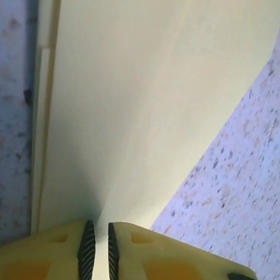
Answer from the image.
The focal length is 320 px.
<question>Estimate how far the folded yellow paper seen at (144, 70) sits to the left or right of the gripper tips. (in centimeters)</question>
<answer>Right 1.2 cm.</answer>
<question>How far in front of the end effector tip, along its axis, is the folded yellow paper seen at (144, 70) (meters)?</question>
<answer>0.015 m.</answer>
